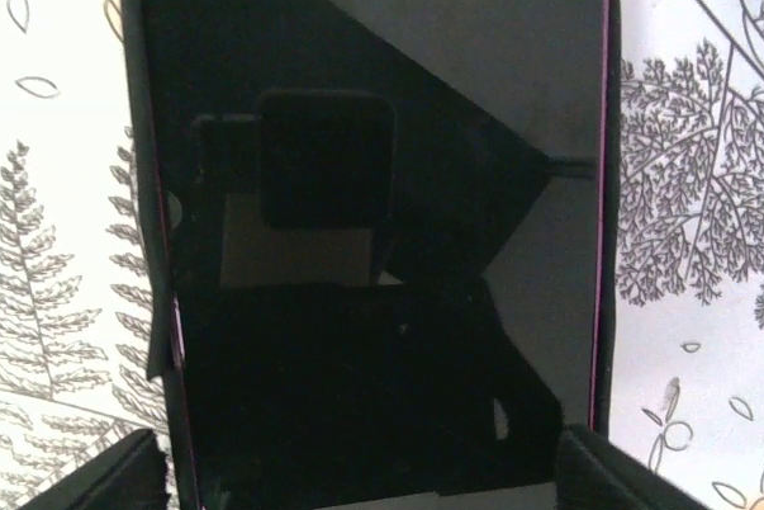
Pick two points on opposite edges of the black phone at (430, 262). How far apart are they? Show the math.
Physical span ≈ 8.6 cm
Opposite edges: (148, 262), (611, 262)
Span in the image = 611 - 148 = 463 px
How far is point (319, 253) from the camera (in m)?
0.096
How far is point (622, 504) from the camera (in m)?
0.066
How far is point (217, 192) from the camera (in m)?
0.093
